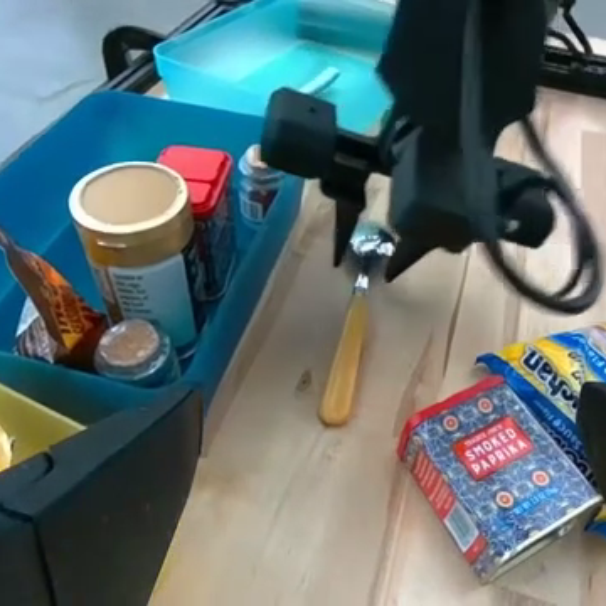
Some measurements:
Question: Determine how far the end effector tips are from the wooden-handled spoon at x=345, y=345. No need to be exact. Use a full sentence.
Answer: The distance separating the wooden-handled spoon at x=345, y=345 from the fingertips is 25cm.

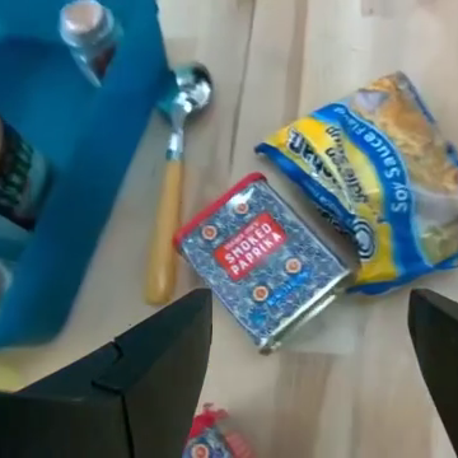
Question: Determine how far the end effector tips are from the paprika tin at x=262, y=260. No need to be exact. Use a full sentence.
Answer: The distance separating the paprika tin at x=262, y=260 from the fingertips is 11cm.

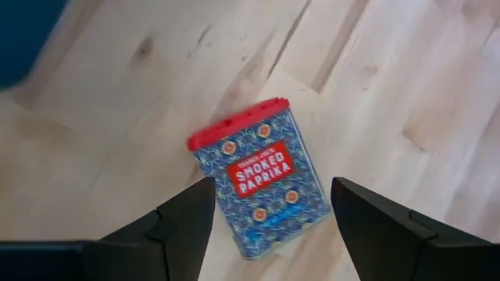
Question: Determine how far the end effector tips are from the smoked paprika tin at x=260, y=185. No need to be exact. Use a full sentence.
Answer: The distance separating the smoked paprika tin at x=260, y=185 from the fingertips is 4cm.

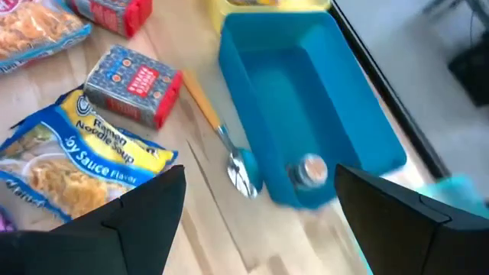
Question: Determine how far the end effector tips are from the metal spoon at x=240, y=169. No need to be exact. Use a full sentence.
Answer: The distance separating the metal spoon at x=240, y=169 from the fingertips is 20cm.

